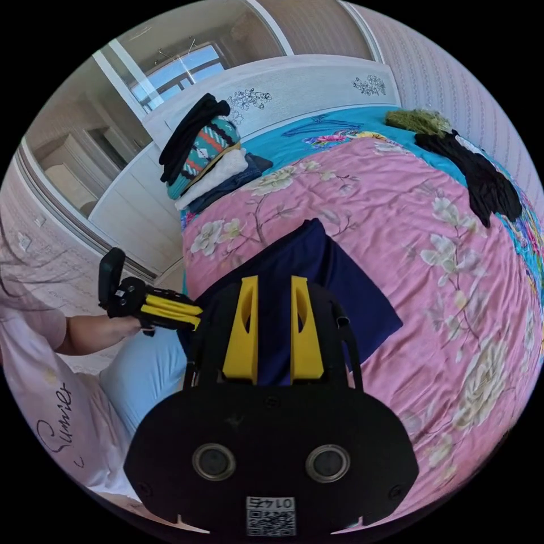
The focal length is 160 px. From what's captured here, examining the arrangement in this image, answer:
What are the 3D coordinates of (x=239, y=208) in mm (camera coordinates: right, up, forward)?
(-103, 214, 452)

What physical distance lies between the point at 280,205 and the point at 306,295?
0.371 meters

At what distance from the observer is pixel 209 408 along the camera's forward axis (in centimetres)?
4.1

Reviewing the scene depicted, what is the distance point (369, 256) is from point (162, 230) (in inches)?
60.87

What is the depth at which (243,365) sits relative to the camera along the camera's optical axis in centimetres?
6.2

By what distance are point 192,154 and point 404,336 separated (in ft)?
2.451

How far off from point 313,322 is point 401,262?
0.276 m

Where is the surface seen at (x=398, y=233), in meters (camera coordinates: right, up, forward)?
(0.259, 0.094, 0.262)

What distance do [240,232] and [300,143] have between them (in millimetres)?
625

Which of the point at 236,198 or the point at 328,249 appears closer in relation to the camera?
the point at 328,249

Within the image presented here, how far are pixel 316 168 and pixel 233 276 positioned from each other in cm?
44.3

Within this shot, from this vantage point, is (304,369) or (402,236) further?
(402,236)

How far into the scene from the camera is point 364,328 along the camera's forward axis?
0.217 meters

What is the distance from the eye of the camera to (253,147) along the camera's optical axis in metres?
0.732

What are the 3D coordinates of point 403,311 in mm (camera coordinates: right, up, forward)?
(217, -55, 209)

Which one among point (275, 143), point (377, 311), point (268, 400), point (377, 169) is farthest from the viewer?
point (275, 143)

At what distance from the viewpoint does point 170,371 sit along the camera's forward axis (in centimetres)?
35.4

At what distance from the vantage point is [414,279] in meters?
0.220

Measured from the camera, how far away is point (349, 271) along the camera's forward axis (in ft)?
0.849

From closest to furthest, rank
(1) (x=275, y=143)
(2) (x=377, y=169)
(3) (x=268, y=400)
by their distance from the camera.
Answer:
(3) (x=268, y=400), (2) (x=377, y=169), (1) (x=275, y=143)

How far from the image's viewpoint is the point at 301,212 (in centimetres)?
37.0

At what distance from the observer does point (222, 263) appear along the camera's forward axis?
1.251 feet
